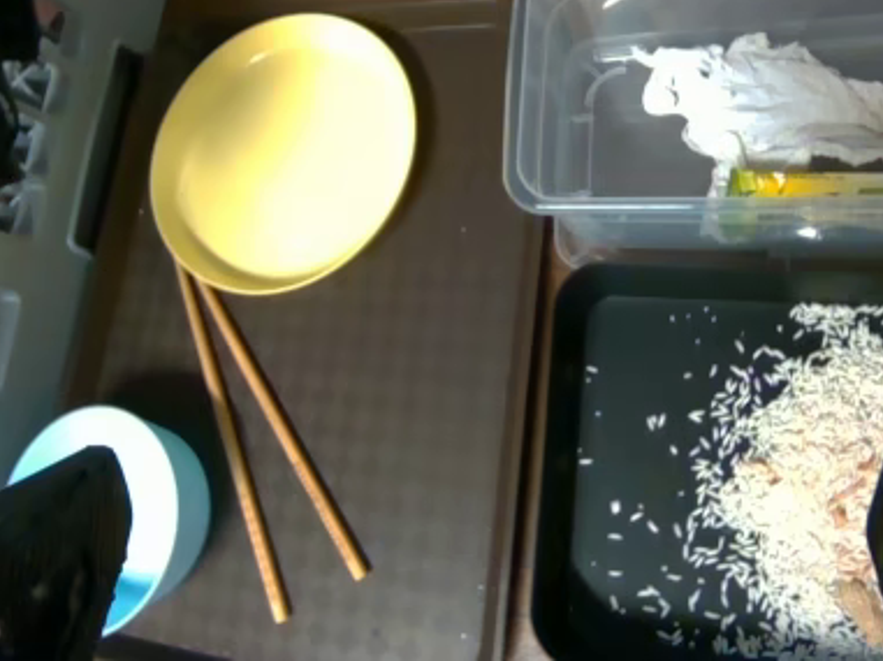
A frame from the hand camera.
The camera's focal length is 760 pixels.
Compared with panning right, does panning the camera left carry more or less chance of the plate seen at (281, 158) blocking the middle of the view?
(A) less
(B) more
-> (B)
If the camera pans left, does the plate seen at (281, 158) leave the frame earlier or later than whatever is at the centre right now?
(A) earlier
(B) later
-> (B)
